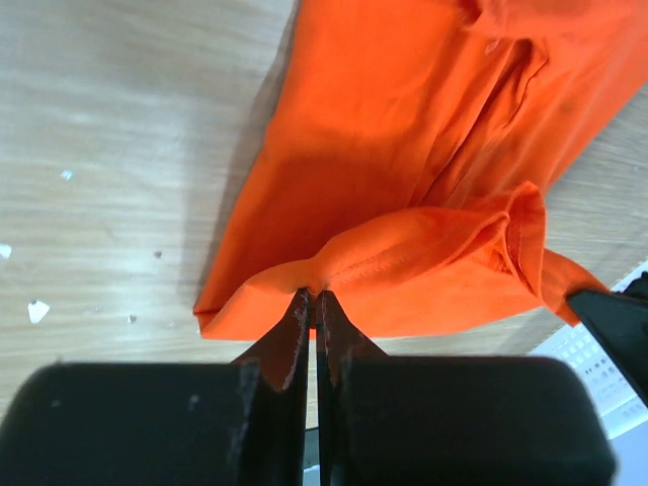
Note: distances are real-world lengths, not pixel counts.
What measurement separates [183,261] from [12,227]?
3.05 inches

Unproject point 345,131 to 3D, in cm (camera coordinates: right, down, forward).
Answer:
(1.0, -5.4, 18.9)

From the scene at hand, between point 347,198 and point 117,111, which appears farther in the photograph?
point 347,198

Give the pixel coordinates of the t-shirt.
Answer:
(405, 152)

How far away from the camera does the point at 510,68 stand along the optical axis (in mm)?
194

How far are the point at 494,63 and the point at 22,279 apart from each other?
0.825 feet

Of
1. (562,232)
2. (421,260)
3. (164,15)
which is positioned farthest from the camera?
(562,232)

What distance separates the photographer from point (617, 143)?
0.910 ft

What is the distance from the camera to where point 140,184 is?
180 millimetres

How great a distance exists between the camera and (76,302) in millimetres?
214

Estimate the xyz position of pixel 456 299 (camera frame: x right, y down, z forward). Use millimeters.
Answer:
(78, 32, 237)

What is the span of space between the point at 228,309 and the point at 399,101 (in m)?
0.132

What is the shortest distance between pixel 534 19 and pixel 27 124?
200mm

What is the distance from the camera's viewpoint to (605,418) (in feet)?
1.977

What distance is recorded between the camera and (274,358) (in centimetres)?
8.1

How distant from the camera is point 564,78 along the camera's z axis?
195 mm

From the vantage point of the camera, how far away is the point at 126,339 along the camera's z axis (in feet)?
0.812

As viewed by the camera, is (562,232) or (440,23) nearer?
(440,23)
